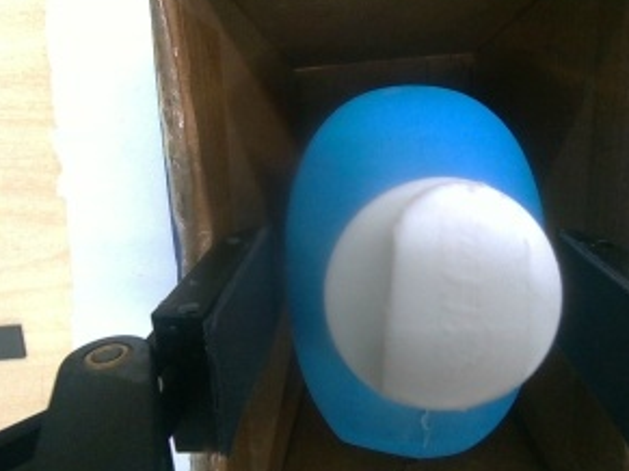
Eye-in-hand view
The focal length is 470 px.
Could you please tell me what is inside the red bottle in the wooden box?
The bottle in the wooden box is actually blue, and its contents can't be seen.

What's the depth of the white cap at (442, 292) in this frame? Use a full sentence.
The white cap at (442, 292) has a depth from the camera of 1.9 inches.

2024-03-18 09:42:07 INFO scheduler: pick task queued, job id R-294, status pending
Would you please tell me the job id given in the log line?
The job id in the log line is R-294.

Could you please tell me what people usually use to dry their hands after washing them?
A towel

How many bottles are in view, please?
Just one

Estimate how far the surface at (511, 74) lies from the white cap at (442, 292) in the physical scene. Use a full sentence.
The straight-line distance between the white cap at (442, 292) and the surface at (511, 74) is 5.8 inches.

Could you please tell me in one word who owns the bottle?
Unknown

